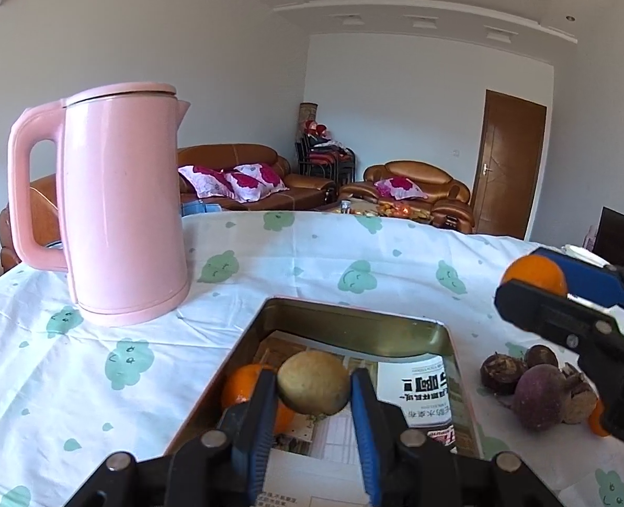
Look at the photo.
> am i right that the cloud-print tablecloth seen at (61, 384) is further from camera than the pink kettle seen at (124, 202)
no
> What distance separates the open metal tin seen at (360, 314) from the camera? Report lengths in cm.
24.8 cm
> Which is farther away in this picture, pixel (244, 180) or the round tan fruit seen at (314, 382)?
pixel (244, 180)
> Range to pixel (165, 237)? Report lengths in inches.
11.7 in
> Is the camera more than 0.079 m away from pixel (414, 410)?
yes
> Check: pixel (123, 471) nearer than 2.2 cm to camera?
no
